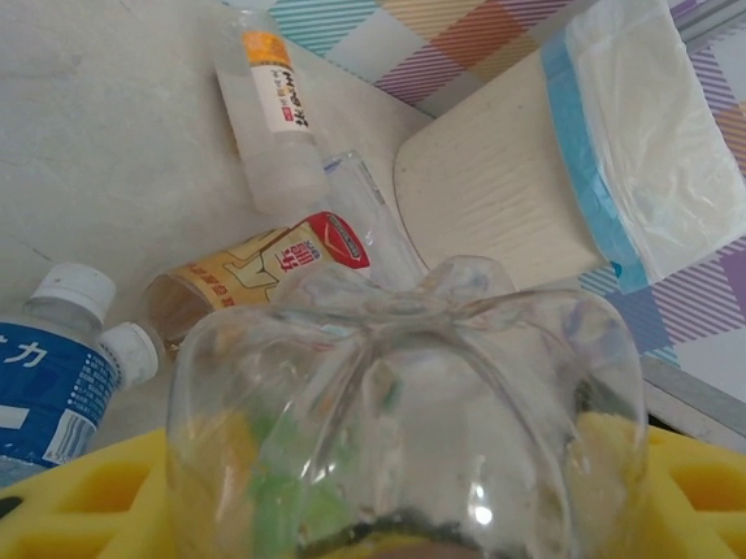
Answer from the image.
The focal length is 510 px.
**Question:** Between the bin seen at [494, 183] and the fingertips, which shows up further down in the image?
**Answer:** The fingertips.

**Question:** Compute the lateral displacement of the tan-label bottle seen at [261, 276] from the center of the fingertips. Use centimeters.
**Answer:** Left by 8.4 cm.

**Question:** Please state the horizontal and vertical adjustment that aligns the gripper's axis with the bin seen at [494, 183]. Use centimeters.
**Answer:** Right by 8.1 cm, down by 8.4 cm.

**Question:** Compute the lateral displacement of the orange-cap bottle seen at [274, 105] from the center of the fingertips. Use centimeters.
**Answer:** Left by 9.7 cm.

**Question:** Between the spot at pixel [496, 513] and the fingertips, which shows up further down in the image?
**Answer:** The spot at pixel [496, 513].

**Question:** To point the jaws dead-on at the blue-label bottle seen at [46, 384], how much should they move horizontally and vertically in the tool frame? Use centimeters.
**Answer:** Left by 13.7 cm, down by 5.7 cm.

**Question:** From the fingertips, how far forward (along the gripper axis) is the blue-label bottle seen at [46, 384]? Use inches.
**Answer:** Roughly 3.2 in.

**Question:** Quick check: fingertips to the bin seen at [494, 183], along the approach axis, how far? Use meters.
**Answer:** Roughly 0.390 m.

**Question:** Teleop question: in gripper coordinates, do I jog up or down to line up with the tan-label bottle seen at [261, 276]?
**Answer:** Down.

